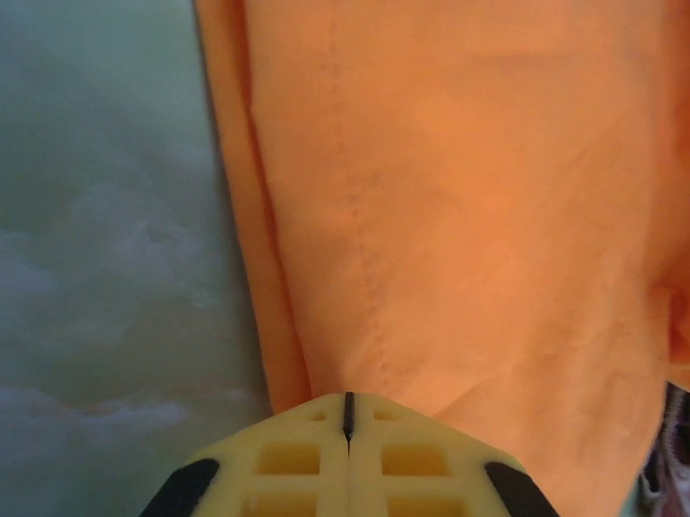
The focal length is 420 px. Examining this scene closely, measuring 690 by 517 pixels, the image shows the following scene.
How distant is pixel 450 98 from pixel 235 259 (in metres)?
0.076

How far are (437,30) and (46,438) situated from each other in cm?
12.6

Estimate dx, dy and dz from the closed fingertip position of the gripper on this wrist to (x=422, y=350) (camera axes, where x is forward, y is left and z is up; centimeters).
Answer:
(1.8, -2.0, 0.5)

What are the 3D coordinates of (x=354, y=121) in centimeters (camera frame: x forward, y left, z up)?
(9.7, -0.2, 3.1)

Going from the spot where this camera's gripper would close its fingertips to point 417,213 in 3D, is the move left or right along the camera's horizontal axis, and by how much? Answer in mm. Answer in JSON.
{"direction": "right", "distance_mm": 18}

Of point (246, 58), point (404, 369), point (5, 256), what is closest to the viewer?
point (5, 256)

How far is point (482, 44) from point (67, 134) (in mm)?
114

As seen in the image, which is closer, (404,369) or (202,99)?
(202,99)

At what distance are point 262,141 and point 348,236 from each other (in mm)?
28

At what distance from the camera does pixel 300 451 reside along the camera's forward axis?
7.0 centimetres

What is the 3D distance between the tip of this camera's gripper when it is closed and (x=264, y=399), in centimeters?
1.9

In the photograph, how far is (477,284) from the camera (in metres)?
0.131

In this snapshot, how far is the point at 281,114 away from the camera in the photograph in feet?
0.282

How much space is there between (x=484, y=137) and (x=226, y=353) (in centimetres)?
9.8

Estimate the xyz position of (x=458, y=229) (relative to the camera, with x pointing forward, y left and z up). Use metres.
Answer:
(0.124, -0.033, 0.008)

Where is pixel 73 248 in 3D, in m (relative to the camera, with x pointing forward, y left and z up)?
(0.067, 0.043, 0.002)

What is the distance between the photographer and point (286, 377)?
0.096 m

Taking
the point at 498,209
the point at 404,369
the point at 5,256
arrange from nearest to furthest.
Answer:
1. the point at 5,256
2. the point at 404,369
3. the point at 498,209

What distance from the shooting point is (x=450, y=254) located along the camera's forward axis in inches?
4.80

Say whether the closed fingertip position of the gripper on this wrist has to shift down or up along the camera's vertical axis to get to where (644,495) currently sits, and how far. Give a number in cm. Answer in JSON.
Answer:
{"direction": "down", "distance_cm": 18.1}

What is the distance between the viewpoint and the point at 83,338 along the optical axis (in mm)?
69

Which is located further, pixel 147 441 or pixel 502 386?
pixel 502 386

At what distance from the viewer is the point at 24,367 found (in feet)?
0.212

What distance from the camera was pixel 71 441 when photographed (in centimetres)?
7.0

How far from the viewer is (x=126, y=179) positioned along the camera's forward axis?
0.232 ft

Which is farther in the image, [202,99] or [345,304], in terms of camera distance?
[345,304]
